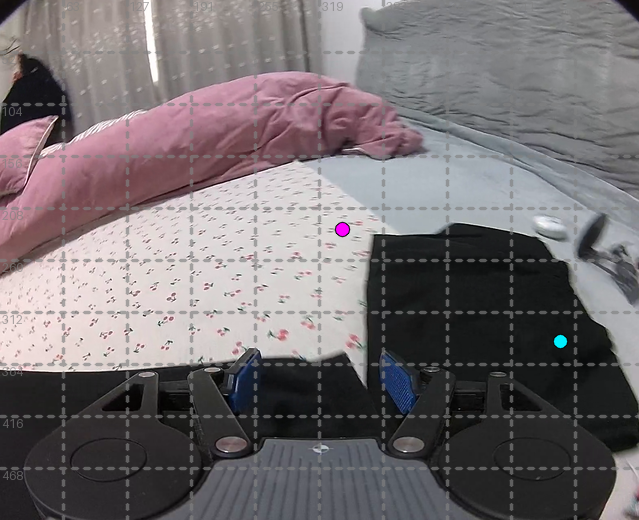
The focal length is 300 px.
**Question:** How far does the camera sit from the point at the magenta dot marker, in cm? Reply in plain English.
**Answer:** Estimated at 38.7 centimetres.

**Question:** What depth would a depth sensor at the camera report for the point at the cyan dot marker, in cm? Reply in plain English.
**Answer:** 17.5 centimetres.

